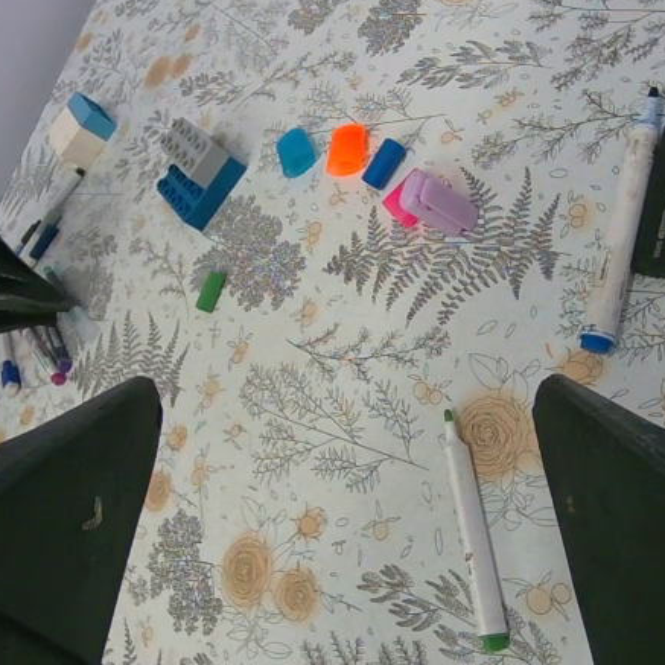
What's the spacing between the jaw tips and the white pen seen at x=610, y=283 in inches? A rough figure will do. 8 inches
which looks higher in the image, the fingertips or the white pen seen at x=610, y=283 the white pen seen at x=610, y=283
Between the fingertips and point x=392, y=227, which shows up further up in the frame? point x=392, y=227
